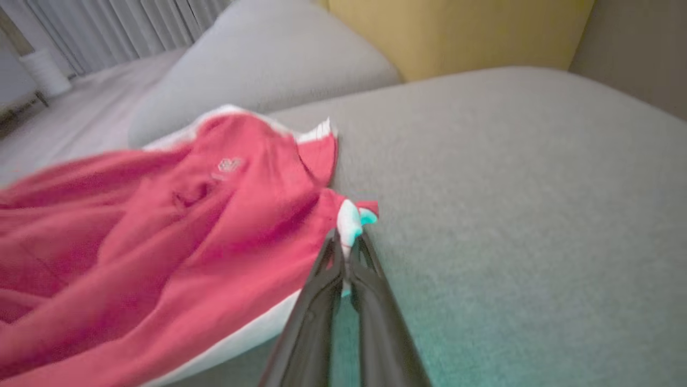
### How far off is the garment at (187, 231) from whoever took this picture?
Roughly 0.152 m

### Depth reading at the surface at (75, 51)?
Roughly 2.687 m

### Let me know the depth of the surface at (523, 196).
Roughly 0.173 m

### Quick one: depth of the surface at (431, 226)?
Roughly 0.165 m

